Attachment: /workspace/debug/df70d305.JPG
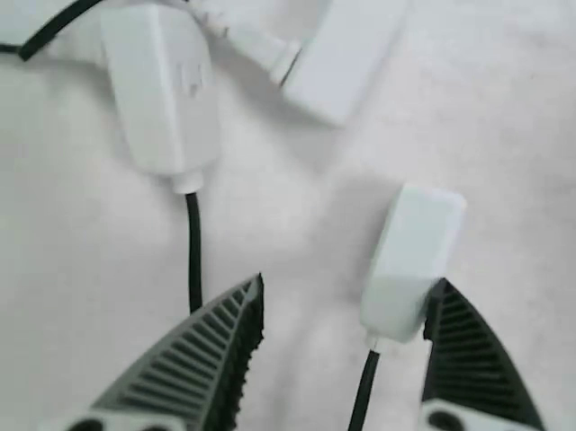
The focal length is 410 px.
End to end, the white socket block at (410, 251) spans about 57 millimetres.
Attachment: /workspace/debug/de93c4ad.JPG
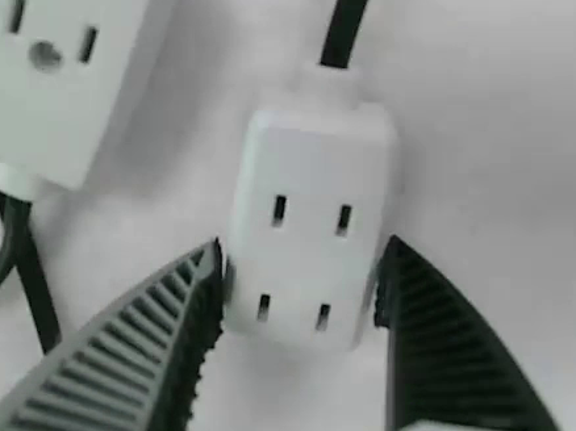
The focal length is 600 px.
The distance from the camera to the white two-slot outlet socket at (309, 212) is 110 millimetres.
